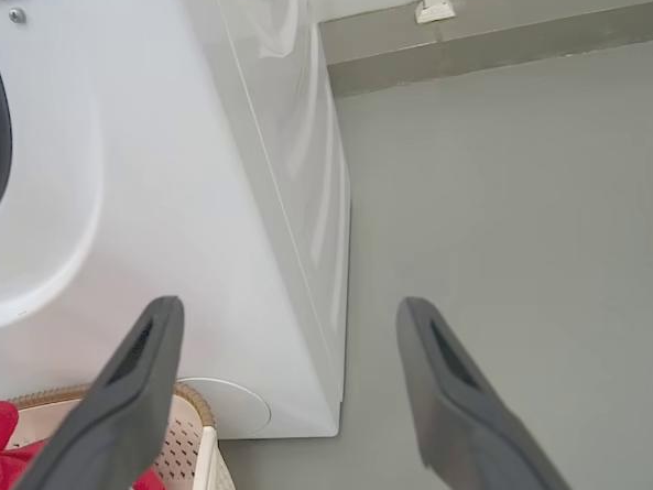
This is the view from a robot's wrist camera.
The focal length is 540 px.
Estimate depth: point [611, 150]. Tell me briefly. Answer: Point [611, 150] has a depth from the camera of 771 millimeters.
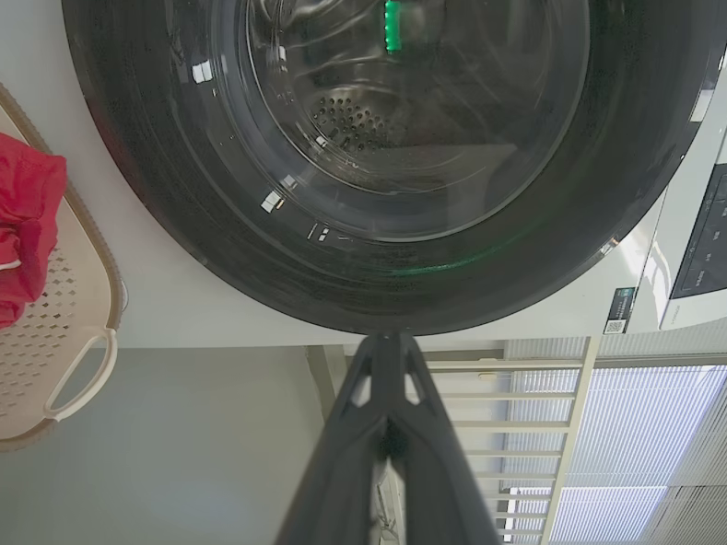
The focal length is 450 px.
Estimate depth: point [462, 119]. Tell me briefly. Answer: Point [462, 119] has a depth from the camera of 387 millimeters.
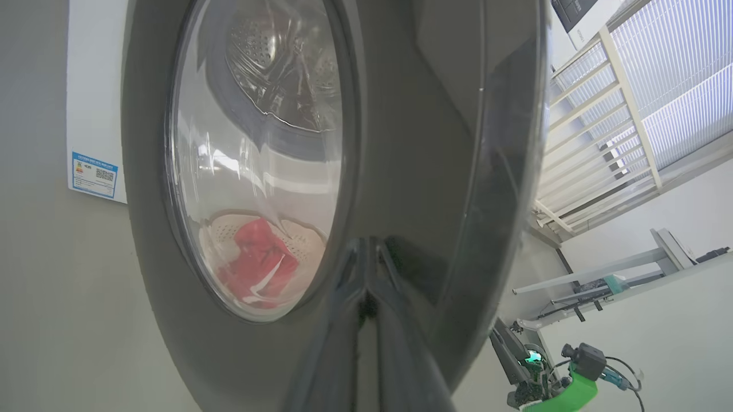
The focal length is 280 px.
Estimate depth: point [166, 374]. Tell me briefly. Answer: Point [166, 374] has a depth from the camera of 485 millimeters.
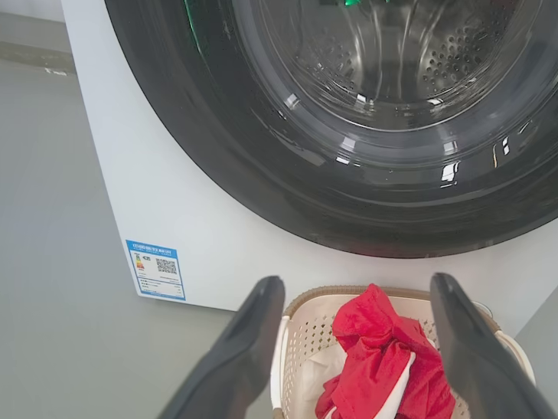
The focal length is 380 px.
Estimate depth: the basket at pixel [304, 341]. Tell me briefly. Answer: The basket at pixel [304, 341] has a depth from the camera of 485 millimeters.
